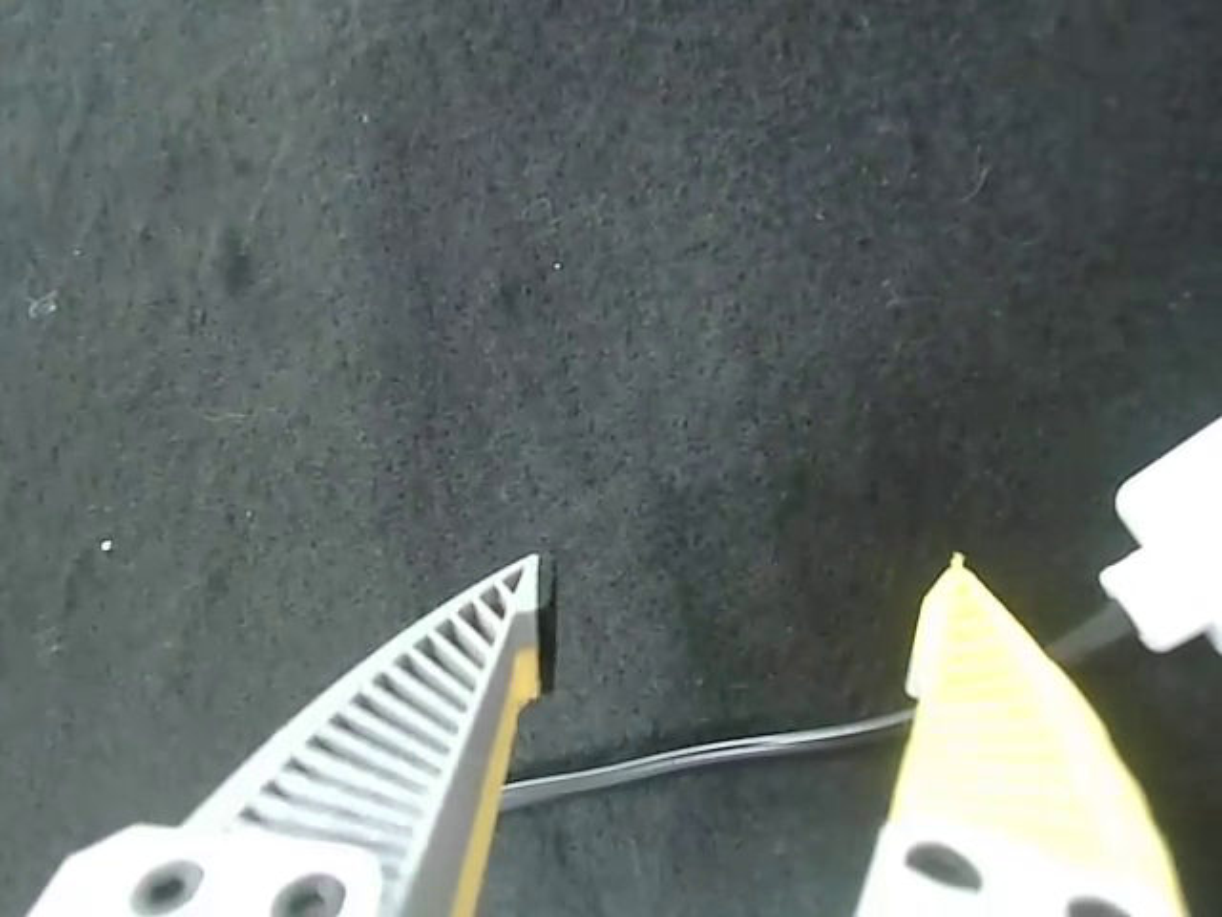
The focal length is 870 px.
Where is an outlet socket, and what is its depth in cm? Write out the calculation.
Location: (1179, 541)
Edge pixels: (1160, 459), (1160, 650)
Span in pixels = 650 − 459 = 191 px
Actual span ≈ 2.5 cm
Depth = focal length × actual span ÷ span in pixels = 870 × 2.5 ÷ 191 = 11.4 cm
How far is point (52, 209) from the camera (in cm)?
18.6
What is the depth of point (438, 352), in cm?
15.9
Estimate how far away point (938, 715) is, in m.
0.10
